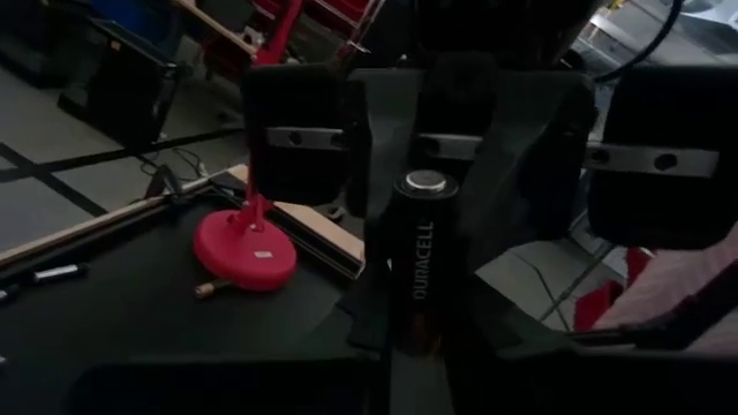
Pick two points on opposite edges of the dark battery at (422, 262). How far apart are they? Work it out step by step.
Real size: about 1.3 cm
Opposite edges: (391, 259), (448, 265)
Size in the image = sqrt((448 - 391)^2 + (265 - 259)^2) = 57 px
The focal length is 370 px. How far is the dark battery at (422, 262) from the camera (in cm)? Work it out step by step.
Depth = focal length * real size / size in the image = 370 * 1.3 / 57 = 8.4 cm
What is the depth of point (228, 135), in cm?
287.5
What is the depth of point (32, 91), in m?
1.994
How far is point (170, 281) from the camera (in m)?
0.428
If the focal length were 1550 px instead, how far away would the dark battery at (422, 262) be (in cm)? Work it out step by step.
Depth = focal length * real size / size in the image = 1550 * 1.3 / 57 = 35.4 cm
